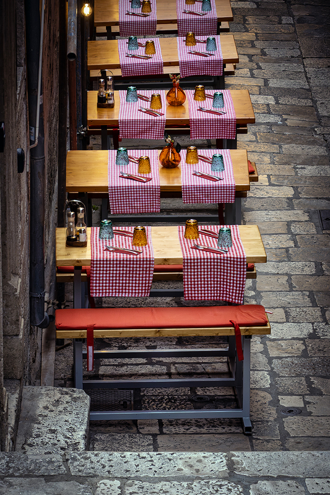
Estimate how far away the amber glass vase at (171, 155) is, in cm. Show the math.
Opposite edges: (171, 140), (171, 168)
True size ~ 17.7 cm
Size in pixels = 168 - 140 = 28 px
Focal length ~ 1850 px
Depth = focal length * true size / size in pixels = 1850 * 17.7 / 28 = 1169.5 cm
